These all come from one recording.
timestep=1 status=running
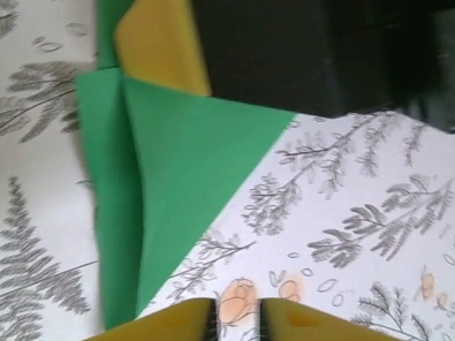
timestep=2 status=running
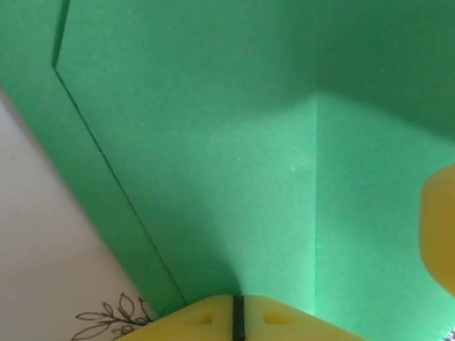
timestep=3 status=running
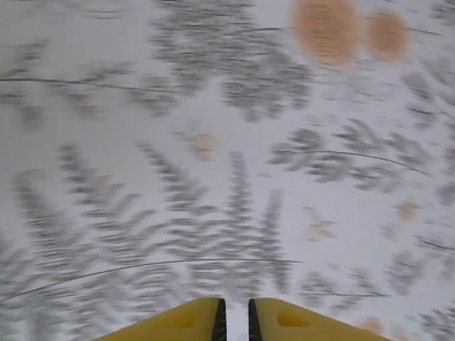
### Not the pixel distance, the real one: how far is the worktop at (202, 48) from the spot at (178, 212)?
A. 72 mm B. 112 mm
A. 72 mm

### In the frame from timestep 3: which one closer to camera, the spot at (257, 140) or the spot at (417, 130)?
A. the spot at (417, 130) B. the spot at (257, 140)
B. the spot at (257, 140)

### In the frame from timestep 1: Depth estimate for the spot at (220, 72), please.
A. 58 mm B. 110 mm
B. 110 mm

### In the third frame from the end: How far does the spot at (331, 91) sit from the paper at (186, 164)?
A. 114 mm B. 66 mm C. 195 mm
B. 66 mm

